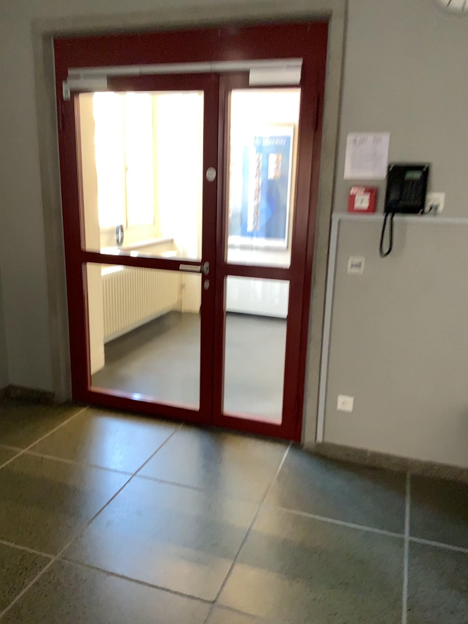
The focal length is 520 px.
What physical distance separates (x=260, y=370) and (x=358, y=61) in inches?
95.7

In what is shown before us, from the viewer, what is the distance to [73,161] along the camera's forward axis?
3379 mm

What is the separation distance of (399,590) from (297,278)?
159 cm

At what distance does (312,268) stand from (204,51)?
1334mm

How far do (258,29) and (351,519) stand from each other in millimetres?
2555

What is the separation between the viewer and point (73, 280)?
3.47m

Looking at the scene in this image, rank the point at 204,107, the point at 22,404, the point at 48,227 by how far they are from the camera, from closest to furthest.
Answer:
the point at 204,107 < the point at 48,227 < the point at 22,404

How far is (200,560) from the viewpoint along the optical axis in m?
2.19

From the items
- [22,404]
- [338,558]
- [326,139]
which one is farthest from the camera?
[22,404]

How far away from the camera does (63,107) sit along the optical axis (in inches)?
128

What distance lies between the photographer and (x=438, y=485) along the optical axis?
109 inches

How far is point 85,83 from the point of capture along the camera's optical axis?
10.4 ft

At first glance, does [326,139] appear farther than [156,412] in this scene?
No

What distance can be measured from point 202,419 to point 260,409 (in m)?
0.47

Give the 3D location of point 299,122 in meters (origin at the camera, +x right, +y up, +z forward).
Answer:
(0.36, 0.99, 2.81)

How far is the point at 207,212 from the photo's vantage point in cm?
307

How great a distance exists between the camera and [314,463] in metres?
2.98

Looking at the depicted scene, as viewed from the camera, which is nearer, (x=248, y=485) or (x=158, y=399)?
(x=248, y=485)

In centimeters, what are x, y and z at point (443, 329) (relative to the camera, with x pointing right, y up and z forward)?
(111, -13, 274)

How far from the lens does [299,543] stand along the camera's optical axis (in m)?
2.32

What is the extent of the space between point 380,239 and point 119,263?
1.60 meters

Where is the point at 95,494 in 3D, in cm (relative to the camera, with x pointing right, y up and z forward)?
(-70, -96, 261)
